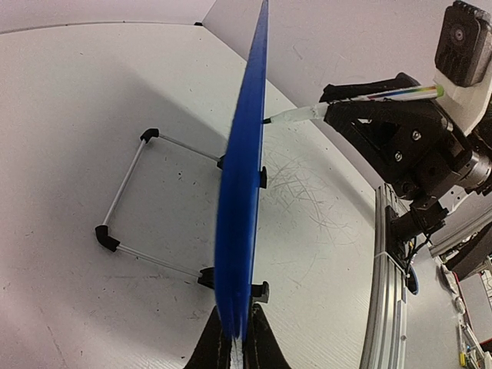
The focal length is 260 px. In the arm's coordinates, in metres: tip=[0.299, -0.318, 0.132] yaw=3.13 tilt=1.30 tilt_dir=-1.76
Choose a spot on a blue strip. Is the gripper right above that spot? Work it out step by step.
Blue strip: at (240, 184)
Where the gripper would land: (150, 345)
Offset right in the image ≈ -0.035 m (as if seen from straight overhead; perspective puts the point's pixel right of the landing spot)
Offset up in the image ≈ 0.007 m
Image right, in the arm's axes = (cos(yaw), sin(yaw)) = (cos(3.13), sin(3.13)) = (-1.000, 0.012)
Image up, in the arm's axes = (-sin(yaw), cos(yaw)) = (-0.012, -1.000)
Move = offset right × image right + offset up × image up = -0.035 × (-1.000, 0.012) + 0.007 × (-0.012, -1.000) = (0.035, -0.007) m
Target = tip + move = (0.299, -0.318) + (0.035, -0.007) = (0.334, -0.325) m
Length of the move = √(0.035² + (-0.007)²) = 0.036 m
Lined up (within 0.02 m)? 0.036 ≥ 0.02, so no
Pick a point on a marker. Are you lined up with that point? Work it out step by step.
Marker: at (315, 111)
Where the gripper would land: (150, 345)
Offset right in the image ≈ 0.026 m
Offset up in the image ≈ 0.109 m
Image right, in the arm's axes = (cos(yaw), sin(yaw)) = (cos(3.13), sin(3.13)) = (-1.000, 0.012)
Image up, in the arm's axes = (-sin(yaw), cos(yaw)) = (-0.012, -1.000)
Move = offset right × image right + offset up × image up = 0.026 × (-1.000, 0.012) + 0.109 × (-0.012, -1.000) = (-0.027, -0.109) m
Target = tip + move = (0.299, -0.318) + (-0.027, -0.109) = (0.272, -0.427) m
Length of the move = √((-0.027)² + (-0.109)²) = 0.112 m
Lined up (within 0.02 m)? 0.112 ≥ 0.02, so no
